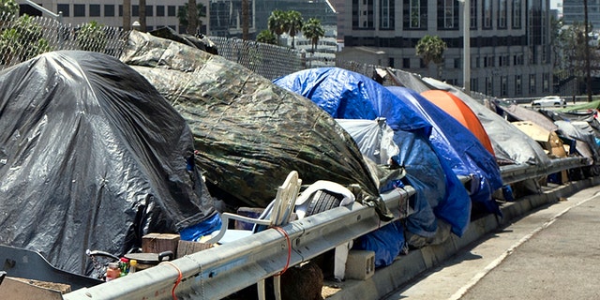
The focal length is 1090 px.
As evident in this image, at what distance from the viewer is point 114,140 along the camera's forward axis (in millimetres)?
7344

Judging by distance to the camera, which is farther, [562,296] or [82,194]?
[562,296]

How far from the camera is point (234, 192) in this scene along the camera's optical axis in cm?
877

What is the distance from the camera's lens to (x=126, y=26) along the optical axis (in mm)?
27266

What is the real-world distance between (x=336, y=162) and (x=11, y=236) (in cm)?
327

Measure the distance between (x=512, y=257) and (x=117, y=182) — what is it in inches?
210

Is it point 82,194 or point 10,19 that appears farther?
point 10,19

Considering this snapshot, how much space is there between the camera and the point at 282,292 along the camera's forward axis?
25.7 ft

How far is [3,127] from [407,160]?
15.3 feet

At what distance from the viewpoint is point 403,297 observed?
9305 mm

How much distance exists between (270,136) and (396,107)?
2.78 meters

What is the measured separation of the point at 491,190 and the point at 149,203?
7043 millimetres

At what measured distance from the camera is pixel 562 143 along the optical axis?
21.7m

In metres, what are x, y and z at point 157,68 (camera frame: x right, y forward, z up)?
(-1.29, 9.81, 0.73)

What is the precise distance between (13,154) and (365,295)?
10.2 feet

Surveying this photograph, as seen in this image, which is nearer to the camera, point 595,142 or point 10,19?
point 10,19

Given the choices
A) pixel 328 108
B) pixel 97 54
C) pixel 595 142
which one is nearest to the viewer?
pixel 97 54

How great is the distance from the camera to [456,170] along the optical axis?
1266cm

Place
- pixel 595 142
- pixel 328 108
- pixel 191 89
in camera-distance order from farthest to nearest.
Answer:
pixel 595 142
pixel 328 108
pixel 191 89

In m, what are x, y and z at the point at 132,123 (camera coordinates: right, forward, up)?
(-1.20, 7.80, 0.19)

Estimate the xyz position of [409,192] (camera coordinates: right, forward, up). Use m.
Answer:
(1.03, 10.27, -0.40)

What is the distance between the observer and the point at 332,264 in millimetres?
9078

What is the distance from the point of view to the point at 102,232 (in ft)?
22.5
